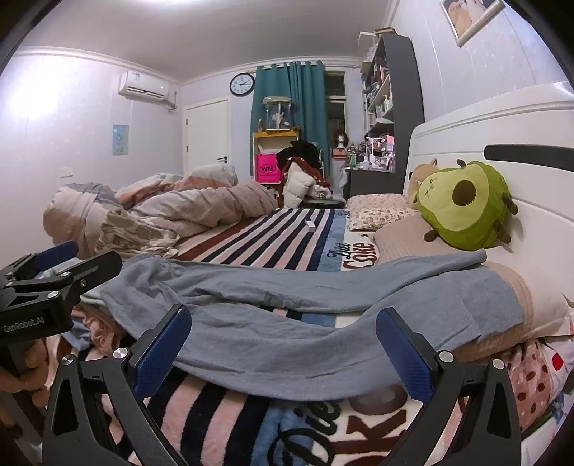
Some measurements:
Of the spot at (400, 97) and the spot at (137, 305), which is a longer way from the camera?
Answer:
the spot at (400, 97)
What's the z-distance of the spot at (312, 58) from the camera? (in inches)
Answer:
94.3 inches
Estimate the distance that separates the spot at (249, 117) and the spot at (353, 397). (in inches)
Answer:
139.6 inches
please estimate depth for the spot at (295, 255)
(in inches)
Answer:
29.0 inches
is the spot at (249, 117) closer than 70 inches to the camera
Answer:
no
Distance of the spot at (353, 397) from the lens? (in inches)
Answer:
9.0 inches
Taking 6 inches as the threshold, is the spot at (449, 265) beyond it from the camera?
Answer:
yes
